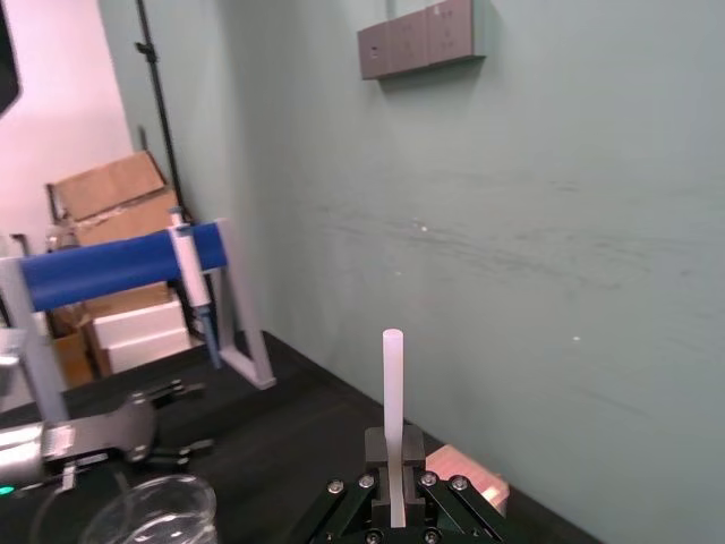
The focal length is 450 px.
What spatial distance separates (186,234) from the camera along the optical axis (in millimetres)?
635

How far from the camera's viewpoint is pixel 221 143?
1540mm

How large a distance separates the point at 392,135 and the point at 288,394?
21.24 inches

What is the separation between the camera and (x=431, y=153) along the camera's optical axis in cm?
83.3

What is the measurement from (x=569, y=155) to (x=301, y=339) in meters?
1.02

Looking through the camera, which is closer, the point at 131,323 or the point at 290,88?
the point at 290,88

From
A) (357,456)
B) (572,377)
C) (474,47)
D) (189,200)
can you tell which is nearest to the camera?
(357,456)

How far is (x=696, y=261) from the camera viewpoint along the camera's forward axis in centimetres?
54.9

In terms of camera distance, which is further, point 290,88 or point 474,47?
point 290,88

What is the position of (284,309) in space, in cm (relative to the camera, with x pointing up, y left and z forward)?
(-10.3, 27.4, 149.3)

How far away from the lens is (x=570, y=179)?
64.5cm

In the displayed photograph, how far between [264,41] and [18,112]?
1.68 m

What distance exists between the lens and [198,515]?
15.00 inches

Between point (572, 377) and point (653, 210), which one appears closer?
point (653, 210)

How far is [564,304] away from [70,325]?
2.13 meters

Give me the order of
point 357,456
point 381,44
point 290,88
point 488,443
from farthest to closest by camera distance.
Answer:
point 290,88 → point 488,443 → point 381,44 → point 357,456

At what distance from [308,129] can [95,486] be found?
0.87m

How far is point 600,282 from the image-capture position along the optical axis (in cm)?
64.7

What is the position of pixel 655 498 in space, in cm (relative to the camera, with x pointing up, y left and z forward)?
(-33.0, -43.4, 66.5)

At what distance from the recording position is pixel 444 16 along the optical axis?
0.69m

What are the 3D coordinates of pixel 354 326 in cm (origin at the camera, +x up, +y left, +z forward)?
(-12.7, 3.4, 118.7)

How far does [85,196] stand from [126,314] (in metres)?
0.46

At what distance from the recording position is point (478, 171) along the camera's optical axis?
2.503ft
